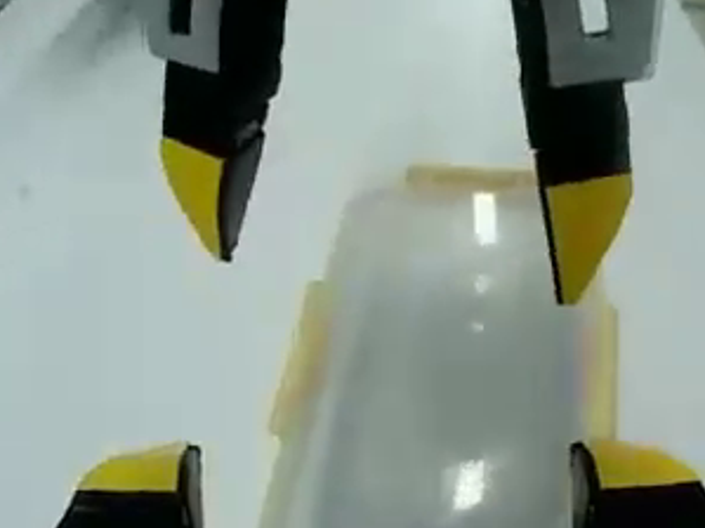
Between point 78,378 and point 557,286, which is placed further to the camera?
point 78,378

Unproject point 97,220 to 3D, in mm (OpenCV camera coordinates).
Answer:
(-197, -29, 350)

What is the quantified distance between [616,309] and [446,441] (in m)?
0.110

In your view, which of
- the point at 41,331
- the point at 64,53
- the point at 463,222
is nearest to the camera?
the point at 463,222

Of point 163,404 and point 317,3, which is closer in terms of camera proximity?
point 163,404

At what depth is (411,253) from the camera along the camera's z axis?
0.278m

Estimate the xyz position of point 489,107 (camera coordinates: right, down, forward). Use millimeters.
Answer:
(94, -107, 323)

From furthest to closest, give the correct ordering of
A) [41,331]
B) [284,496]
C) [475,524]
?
1. [41,331]
2. [284,496]
3. [475,524]

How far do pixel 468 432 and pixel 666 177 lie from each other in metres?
0.197

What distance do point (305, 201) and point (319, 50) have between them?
0.164 m

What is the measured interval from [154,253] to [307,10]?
0.921ft

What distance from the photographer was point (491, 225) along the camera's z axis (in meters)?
0.276

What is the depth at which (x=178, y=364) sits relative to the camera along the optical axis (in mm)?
273

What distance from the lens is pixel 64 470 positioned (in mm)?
250

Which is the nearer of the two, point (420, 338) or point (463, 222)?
point (420, 338)

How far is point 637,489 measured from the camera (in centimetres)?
7.7

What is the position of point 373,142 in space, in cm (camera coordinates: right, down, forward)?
(1.4, -8.1, 32.8)

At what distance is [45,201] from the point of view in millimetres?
379

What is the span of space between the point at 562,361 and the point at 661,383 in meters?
0.054

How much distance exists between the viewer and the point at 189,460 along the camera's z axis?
10.7cm

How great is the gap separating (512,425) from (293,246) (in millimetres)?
161

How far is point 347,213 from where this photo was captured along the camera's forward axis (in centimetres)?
30.2

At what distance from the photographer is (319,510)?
0.711 ft
